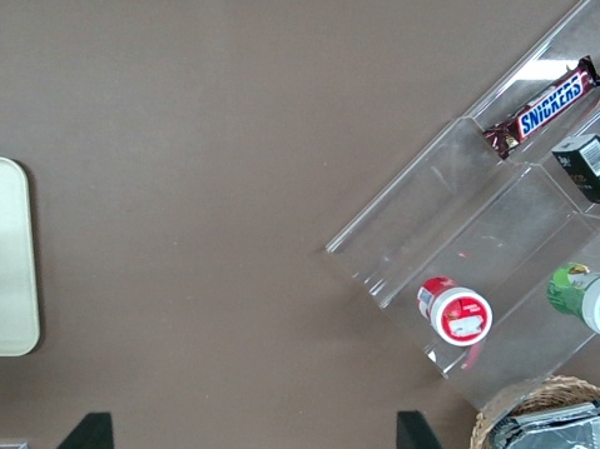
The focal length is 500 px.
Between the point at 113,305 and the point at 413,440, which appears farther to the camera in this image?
the point at 113,305

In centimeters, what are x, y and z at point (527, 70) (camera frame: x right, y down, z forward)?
(26.0, -17.6, 58.6)

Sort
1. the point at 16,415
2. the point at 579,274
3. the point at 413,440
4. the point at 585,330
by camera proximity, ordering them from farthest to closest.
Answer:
1. the point at 16,415
2. the point at 585,330
3. the point at 579,274
4. the point at 413,440

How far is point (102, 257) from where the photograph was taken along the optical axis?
625 mm

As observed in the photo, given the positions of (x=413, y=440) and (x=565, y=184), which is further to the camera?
(x=565, y=184)

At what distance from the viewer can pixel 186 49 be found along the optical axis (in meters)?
0.597

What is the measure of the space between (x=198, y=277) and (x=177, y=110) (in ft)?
0.677

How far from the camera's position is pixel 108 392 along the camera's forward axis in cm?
64.3

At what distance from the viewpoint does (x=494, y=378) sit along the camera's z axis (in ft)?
1.937

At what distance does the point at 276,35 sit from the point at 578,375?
56.3 centimetres

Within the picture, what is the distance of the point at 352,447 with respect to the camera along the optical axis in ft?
2.116

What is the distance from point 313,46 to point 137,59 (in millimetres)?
210

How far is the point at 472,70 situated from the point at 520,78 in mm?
53

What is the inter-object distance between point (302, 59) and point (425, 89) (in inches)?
5.86

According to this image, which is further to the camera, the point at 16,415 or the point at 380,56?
the point at 16,415

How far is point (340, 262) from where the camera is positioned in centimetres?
61.8

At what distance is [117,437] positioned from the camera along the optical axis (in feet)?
2.125

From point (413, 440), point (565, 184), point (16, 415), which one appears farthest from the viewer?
point (16, 415)

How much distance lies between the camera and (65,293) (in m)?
0.631

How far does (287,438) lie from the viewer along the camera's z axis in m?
0.644

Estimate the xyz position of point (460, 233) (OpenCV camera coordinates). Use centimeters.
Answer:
(19.4, 1.1, 60.5)

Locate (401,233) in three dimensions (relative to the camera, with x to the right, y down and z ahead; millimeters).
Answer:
(124, 11, 612)

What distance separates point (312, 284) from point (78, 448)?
513 mm
